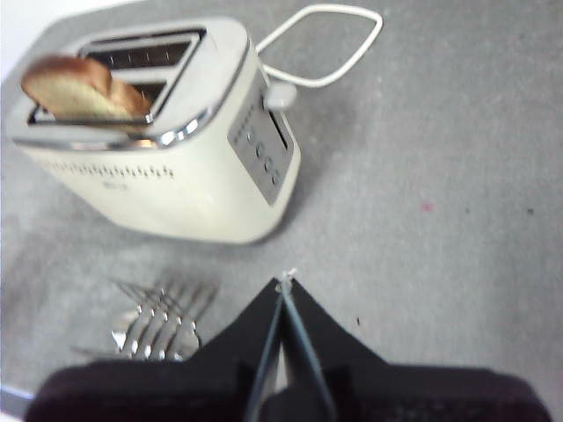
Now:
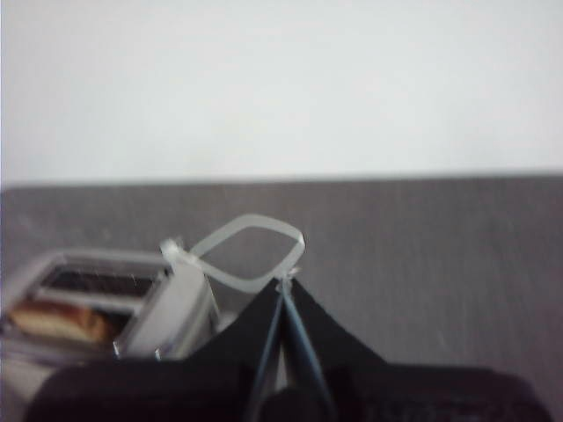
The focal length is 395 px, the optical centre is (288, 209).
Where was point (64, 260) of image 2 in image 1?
[91, 44]
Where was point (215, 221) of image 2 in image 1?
[273, 17]
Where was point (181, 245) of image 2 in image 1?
hidden
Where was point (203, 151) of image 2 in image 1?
out of view
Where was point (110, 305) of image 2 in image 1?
[140, 77]
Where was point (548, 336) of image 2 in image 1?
out of view
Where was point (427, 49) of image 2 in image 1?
out of view
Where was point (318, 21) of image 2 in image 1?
out of view
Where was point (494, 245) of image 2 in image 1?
out of view
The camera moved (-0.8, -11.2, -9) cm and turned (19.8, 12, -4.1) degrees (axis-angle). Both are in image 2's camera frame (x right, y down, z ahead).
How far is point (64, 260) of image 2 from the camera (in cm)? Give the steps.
In image 1: (91, 44)
Lens distortion: small
Without the rotation = (91, 44) rotated by (-19.8, -12, 4.1) degrees = (7, 162)
Parallax in y = 162 − 260 = -98 px
Pixels from centre = 162 − 209 = -47 px
Depth = (focal length × move down − pixels from centre × move ahead) / parallax = (395 × (-11.2) − (-47) × (-9)) / (-98) = (-4424 − 423) / (-98) = -4847 / (-98) = 49.5 cm
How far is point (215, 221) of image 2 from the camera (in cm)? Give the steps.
In image 1: (273, 17)
Lens distortion: small
Without the rotation = (273, 17) rotated by (-19.8, -12, 4.1) degrees = (201, 161)
Parallax in y = 161 − 221 = -60 px
Pixels from centre = 161 − 209 = -48 px
Depth = (focal length × move down − pixels from centre × move ahead) / parallax = (395 × (-11.2) − (-48) × (-9)) / (-60) = (-4424 − 432) / (-60) = -4856 / (-60) = 80.9 cm
